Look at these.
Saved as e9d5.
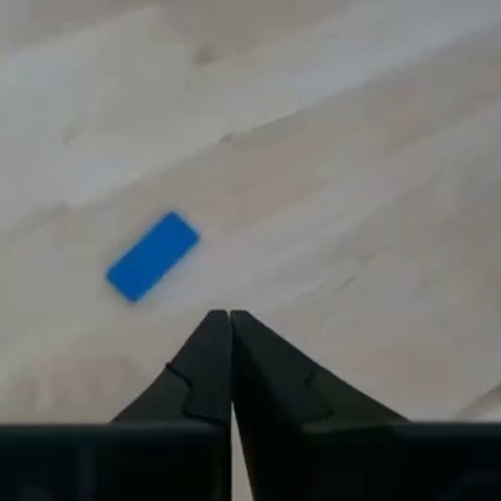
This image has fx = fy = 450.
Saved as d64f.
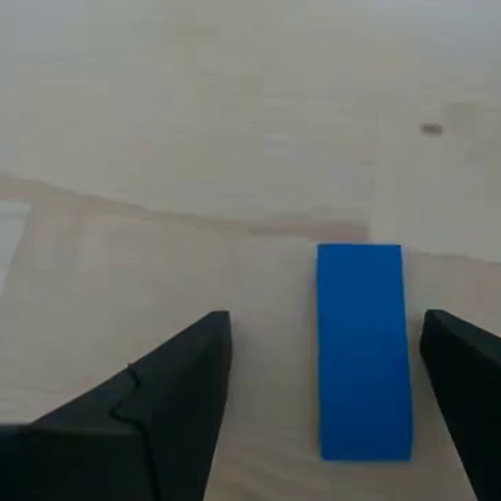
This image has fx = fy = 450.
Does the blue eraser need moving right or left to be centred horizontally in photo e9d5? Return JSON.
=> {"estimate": "right"}
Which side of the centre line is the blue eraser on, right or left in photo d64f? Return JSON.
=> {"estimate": "right"}
